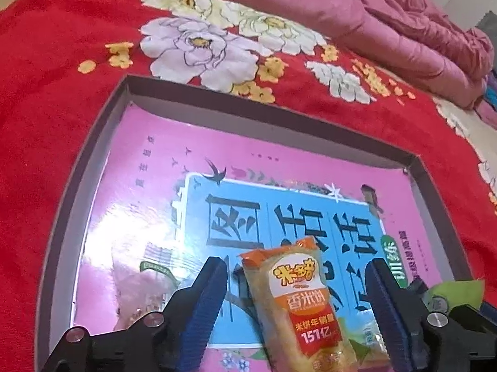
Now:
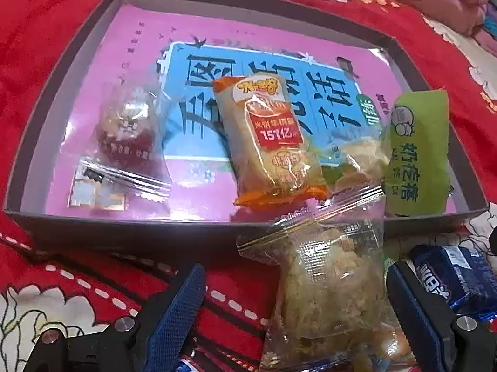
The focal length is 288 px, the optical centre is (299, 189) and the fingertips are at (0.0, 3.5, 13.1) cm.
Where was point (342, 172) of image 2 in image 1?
[371, 351]
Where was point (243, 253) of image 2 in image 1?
out of view
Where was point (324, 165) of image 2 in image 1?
[354, 344]
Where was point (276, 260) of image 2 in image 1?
out of view
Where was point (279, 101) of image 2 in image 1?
[317, 289]
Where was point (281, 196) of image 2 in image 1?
out of view
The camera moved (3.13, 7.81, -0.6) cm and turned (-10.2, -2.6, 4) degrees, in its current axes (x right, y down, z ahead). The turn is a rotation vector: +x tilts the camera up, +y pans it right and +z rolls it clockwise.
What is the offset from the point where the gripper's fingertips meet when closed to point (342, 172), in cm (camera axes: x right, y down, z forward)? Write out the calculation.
Same point in image 1: (371, 351)
Lens distortion: too large to triangulate
Depth ≈ 16.8 cm
Right of the camera = (x − centre x) × depth ÷ focal length = (342 − 299) × 16.8 ÷ 288 = 2.5 cm
Down from the camera = (y − centre y) × depth ÷ focal length = (172 − 189) × 16.8 ÷ 288 = -1.0 cm
Offset = (right, down, depth) − fingertips = (2.5, -1.0, 16.8) − (0.0, 3.5, 13.1) = (2.5, -4.5, 3.7) cm
Between the fingers? no
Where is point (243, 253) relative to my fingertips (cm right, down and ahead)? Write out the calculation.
Same point in image 1: out of view, so can't triangulate
Depth ≈ 11.5 cm
Right of the camera ≈ -2.3 cm
Down from the camera ≈ 2.7 cm
Offset = (right, down, depth) − fingertips = (-2.3, 2.7, 11.5) − (0.0, 3.5, 13.1) = (-2.3, -0.8, -1.6) cm
Between the fingers? maybe
